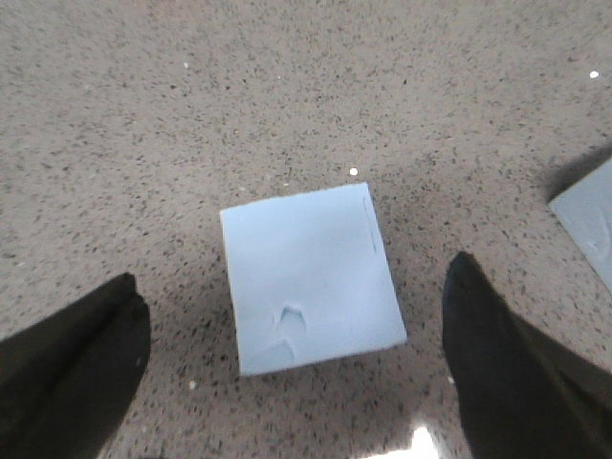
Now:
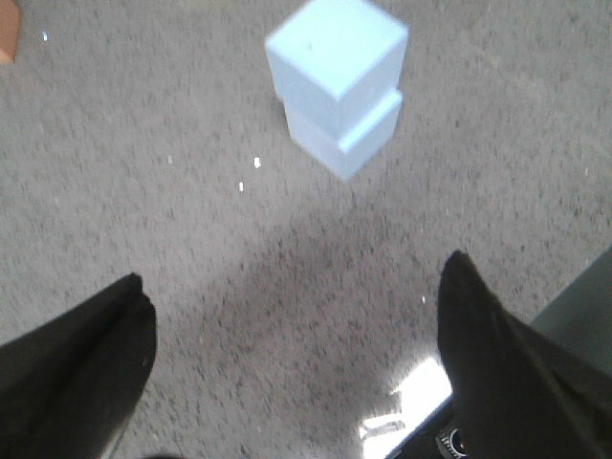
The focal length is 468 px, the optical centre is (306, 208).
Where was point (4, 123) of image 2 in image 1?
[139, 40]
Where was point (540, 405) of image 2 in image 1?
on the gripper
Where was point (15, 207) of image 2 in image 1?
[118, 165]
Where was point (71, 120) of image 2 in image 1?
[232, 68]
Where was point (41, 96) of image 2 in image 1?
[201, 21]
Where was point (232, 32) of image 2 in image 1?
[490, 23]
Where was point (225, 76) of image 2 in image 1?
[465, 81]
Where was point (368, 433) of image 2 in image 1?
out of view
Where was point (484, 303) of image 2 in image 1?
on the gripper
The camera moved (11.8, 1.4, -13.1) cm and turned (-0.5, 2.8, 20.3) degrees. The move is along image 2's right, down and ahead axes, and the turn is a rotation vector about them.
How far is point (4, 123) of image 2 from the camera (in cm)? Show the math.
Match in image 1: (139, 40)
Lens distortion: small
With the camera's turn undone = (139, 40) rotated by (0.5, -2.8, -20.3) degrees = (62, 106)
Parallax in x = 62 - 4 = 58 px
Pixels from centre = 62 - 306 = -244 px
Depth = (focal length * move right - pixels from centre * move ahead) / parallax = (468 * 11.8 - (-244) * (-13.1)) / 58 = (5522.4 - 3196.4) / 58 = 2326 / 58 = 40.1 cm
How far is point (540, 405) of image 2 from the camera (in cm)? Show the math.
Match in image 1: it moves with the camera, so can't triangulate
Depth by eye ≈ 7.2 cm
